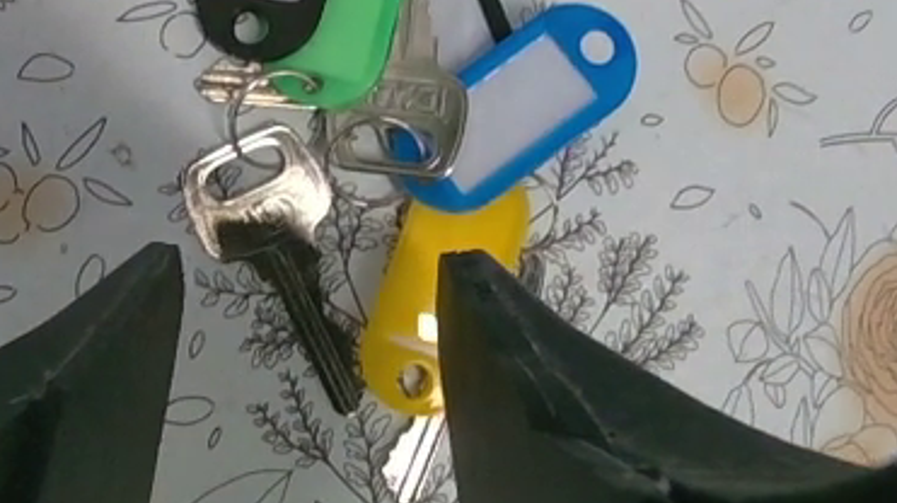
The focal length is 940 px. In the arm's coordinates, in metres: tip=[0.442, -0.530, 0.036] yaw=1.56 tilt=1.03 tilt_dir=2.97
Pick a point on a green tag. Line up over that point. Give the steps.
Green tag: at (346, 54)
Going straight down, the gripper lands at: (280, 268)
Error right in the picture ≈ 0.010 m
Error up in the picture ≈ 0.037 m
Picture right, in the arm's axes = (cos(yaw), sin(yaw)) = (cos(1.56), sin(1.56)) = (0.011, 1.000)
Picture up, in the arm's axes = (-sin(yaw), cos(yaw)) = (-1.000, 0.011)
Move = error right * picture right + error up * picture up = 0.010 * (0.011, 1.000) + 0.037 * (-1.000, 0.011) = (-0.037, 0.010) m
New position = tip + move = (0.442, -0.530) + (-0.037, 0.010) = (0.405, -0.520) m
Length of the move = sqrt((-0.037)^2 + 0.010^2) = 0.038 m
Lined up before the move (within 0.02 m)? 0.038 >= 0.02, so no
